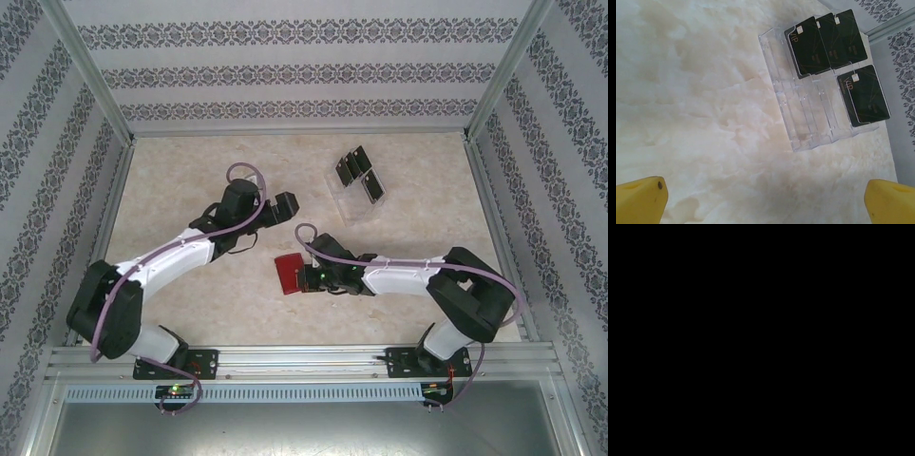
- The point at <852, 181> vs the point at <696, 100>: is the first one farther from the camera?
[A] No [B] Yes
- [B]
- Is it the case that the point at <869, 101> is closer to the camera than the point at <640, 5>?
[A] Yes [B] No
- [B]
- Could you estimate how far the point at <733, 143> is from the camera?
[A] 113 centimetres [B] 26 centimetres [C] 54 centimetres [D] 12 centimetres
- [B]
